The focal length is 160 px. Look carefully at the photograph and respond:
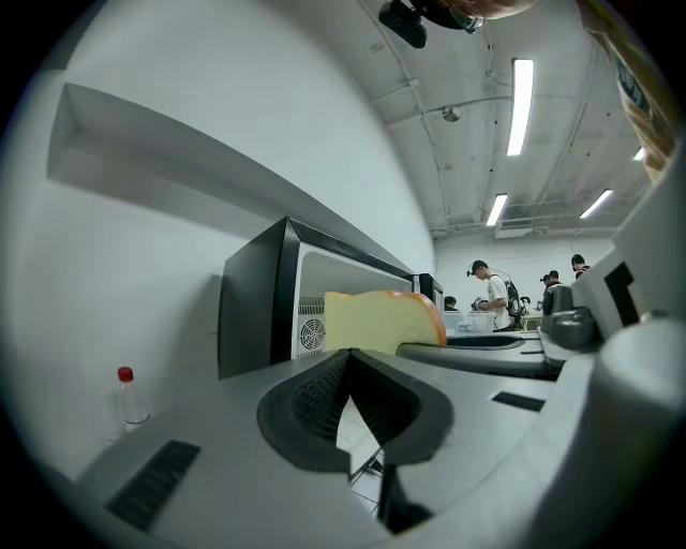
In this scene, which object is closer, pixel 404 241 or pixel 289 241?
pixel 289 241

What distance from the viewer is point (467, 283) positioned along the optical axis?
137.47 inches

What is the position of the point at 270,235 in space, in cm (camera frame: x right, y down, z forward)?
(-8.5, -4.3, 17.6)

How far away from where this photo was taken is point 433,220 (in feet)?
10.799

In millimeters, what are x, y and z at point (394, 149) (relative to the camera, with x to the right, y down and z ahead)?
(597, -1450, 1589)

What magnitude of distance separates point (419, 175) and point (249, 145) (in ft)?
8.520

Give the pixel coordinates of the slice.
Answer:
[384, 320]

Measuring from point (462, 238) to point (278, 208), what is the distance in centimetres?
474.4

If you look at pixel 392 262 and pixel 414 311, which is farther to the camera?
pixel 392 262

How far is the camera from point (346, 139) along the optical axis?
691mm

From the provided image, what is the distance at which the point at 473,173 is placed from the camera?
201.0 cm

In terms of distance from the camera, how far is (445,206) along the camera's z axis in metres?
2.733

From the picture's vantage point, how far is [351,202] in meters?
0.668

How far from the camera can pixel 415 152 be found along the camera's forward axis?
1.765m

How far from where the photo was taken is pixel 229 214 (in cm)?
40.3

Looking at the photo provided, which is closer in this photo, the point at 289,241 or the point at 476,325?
the point at 289,241

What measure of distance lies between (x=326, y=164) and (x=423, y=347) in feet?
2.139

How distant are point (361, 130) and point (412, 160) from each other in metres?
1.460
